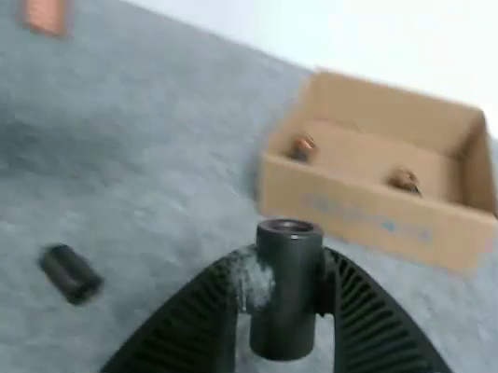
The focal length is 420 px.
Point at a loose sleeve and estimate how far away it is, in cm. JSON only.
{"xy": [70, 273], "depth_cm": 21.7}
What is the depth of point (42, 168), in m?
0.293
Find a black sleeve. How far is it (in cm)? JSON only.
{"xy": [285, 319], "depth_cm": 11.7}
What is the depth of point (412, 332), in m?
0.090
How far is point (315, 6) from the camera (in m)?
0.459
